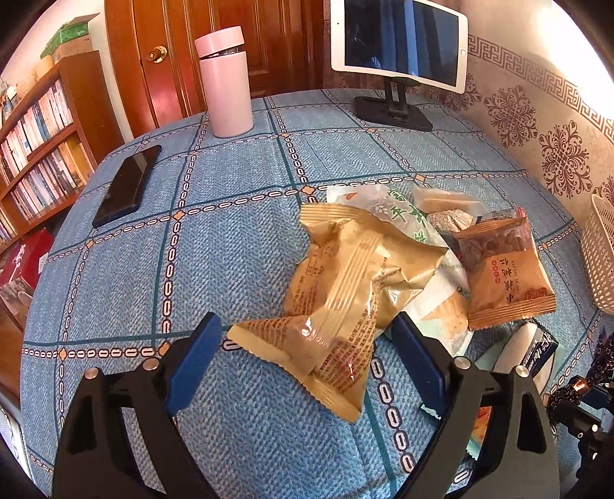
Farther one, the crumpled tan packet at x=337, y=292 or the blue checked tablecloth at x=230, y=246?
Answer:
The blue checked tablecloth
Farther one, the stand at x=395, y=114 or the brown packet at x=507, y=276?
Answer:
The stand
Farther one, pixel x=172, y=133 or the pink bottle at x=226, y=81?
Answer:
Pixel x=172, y=133
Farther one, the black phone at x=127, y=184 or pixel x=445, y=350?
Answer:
The black phone at x=127, y=184
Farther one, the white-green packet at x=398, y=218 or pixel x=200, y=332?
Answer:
The white-green packet at x=398, y=218
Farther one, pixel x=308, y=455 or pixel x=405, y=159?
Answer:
Pixel x=405, y=159
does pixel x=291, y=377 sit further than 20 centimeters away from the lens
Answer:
No
